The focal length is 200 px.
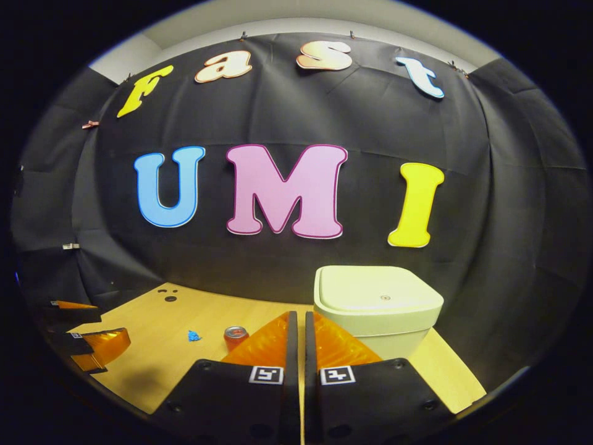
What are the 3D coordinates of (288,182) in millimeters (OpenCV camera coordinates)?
(-24, -127, 549)

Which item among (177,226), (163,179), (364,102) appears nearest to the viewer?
(364,102)

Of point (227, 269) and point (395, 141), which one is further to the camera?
point (227, 269)

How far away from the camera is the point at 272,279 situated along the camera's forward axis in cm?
66.7

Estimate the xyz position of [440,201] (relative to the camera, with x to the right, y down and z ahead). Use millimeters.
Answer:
(458, -80, 508)

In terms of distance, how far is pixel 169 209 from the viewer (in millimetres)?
581

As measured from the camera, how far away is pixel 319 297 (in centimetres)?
27.4

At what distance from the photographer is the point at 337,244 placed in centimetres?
58.8

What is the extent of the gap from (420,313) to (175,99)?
0.892 metres

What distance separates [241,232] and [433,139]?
0.702 metres

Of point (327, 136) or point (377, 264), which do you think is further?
point (377, 264)

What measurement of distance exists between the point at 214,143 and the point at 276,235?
0.386 m

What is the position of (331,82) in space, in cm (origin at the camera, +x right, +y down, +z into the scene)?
(10.6, -50.2, 46.8)

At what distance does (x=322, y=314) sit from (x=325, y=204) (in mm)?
380

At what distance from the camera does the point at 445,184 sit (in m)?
0.490

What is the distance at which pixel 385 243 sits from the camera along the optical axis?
570 mm

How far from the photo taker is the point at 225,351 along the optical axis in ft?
1.359

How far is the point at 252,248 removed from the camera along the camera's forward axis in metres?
0.625

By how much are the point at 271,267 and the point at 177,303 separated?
44.6 cm

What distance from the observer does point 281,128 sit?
514 mm

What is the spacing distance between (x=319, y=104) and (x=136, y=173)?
0.678 m

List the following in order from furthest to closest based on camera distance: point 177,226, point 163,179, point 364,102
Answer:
point 177,226 > point 163,179 > point 364,102

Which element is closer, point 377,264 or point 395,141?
point 395,141
